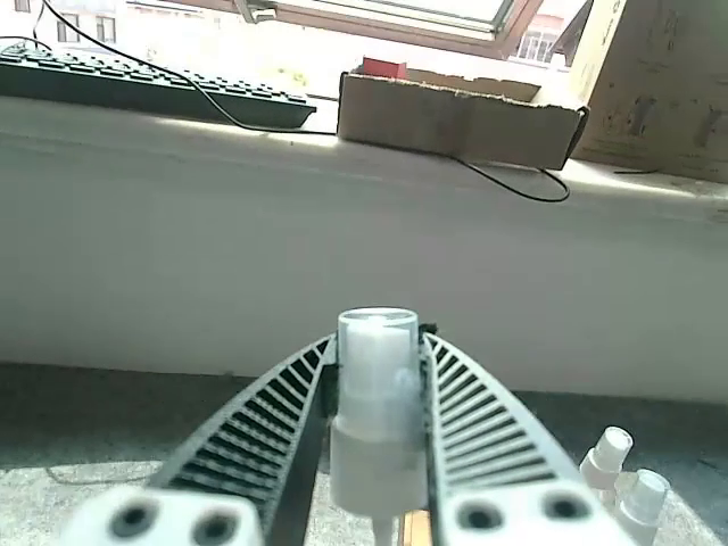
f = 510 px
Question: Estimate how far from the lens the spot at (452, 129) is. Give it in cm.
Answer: 38.6 cm

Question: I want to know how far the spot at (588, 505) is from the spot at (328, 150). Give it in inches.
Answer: 13.6 in

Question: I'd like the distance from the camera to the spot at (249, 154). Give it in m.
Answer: 0.388 m

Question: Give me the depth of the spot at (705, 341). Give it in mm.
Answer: 575 mm

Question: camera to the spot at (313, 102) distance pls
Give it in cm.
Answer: 40.7 cm

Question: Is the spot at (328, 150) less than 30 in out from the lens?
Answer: Yes

